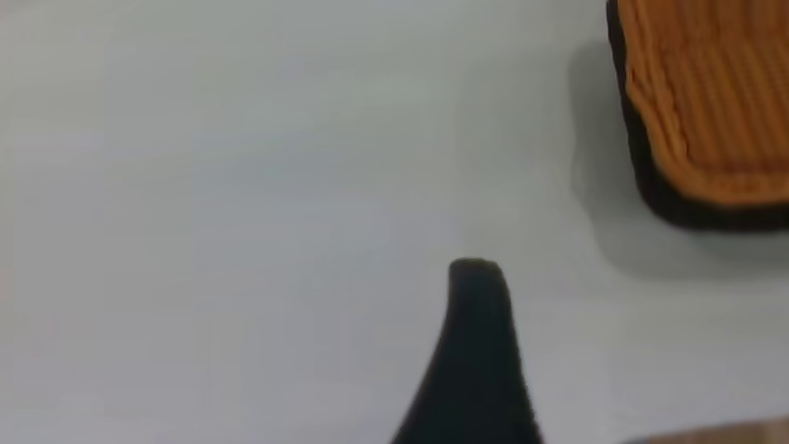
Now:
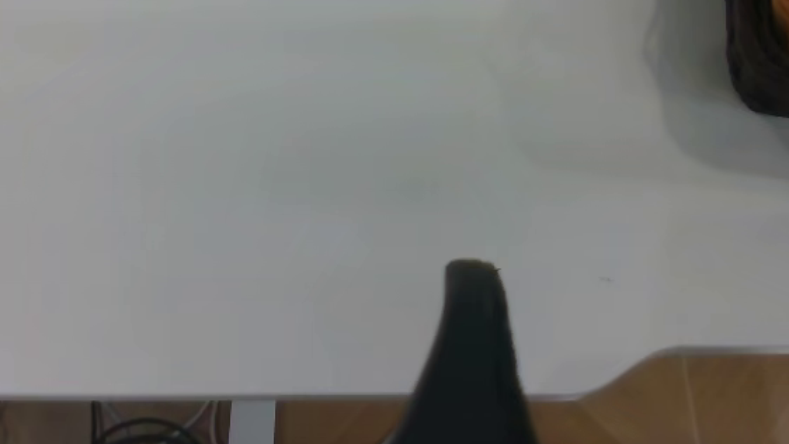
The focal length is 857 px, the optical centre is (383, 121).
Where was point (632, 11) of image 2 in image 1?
[556, 150]
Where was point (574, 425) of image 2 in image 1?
out of view
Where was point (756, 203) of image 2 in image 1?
[678, 305]
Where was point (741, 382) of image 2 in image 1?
hidden
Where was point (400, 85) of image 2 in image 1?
[375, 244]
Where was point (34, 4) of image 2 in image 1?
[56, 221]
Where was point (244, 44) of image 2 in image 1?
[239, 228]
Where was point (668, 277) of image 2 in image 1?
[617, 381]
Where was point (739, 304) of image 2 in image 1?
[676, 396]
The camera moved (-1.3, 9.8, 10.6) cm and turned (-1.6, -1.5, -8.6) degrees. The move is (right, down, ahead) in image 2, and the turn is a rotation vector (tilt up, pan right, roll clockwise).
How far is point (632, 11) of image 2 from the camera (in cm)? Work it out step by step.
Same point in image 1: (556, 150)
Lens distortion: small
With the camera's turn undone = (556, 150) rotated by (1.6, 1.5, 8.6) degrees = (575, 154)
Parallax in y = 154 - 11 = 143 px
Pixels from centre = 154 - 121 = 33 px
Depth = (focal length × move down - pixels from centre × move ahead) / parallax = (857 × 9.8 - 33 × 10.6) / 143 = (8398.6 - 349.8) / 143 = 8048.8 / 143 = 56.3 cm
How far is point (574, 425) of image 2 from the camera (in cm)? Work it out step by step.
Same point in image 1: out of view, so can't triangulate
Depth ≈ 136.2 cm
